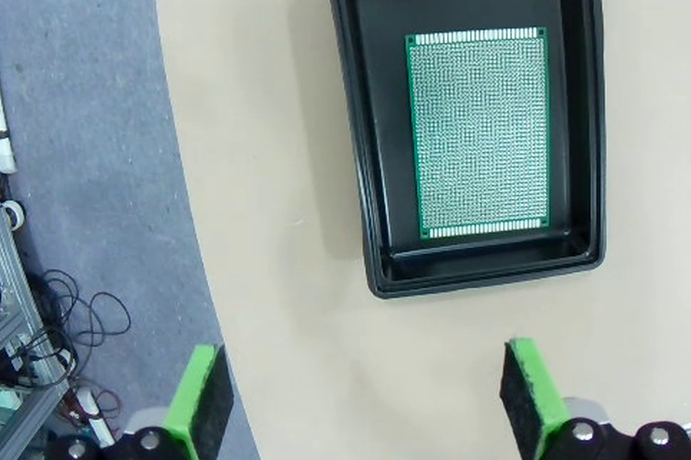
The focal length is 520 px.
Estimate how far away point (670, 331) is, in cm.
33.4
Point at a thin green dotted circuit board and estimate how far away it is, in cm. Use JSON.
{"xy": [478, 80], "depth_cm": 27.8}
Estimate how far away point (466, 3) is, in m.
0.264
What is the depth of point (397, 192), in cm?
29.9
